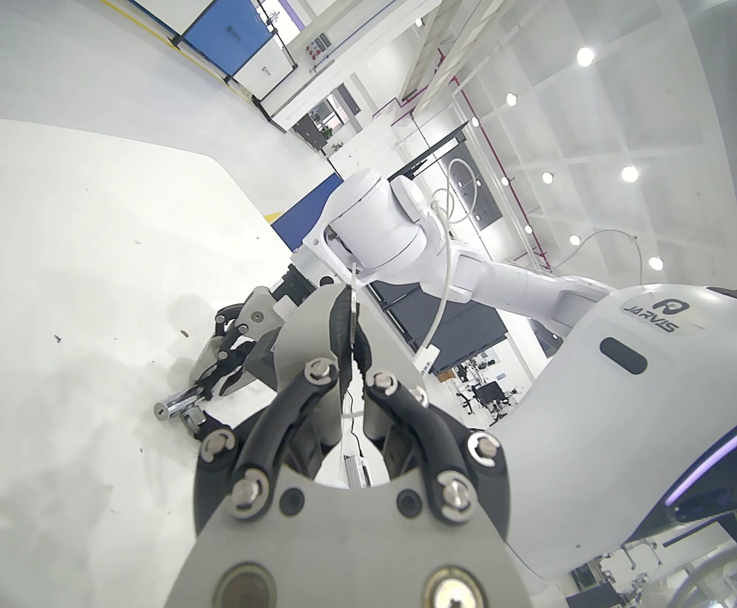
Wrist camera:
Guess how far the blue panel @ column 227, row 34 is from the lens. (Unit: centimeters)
Close to 327.2 centimeters.
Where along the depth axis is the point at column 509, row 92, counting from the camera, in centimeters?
Maybe 443.4 centimeters.
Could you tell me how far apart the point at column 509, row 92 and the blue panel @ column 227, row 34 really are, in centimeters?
About 443.0 centimeters.
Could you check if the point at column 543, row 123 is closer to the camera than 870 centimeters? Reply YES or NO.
YES.
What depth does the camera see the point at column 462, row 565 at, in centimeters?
5.0 centimeters or so.
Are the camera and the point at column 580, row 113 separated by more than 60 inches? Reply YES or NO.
YES.
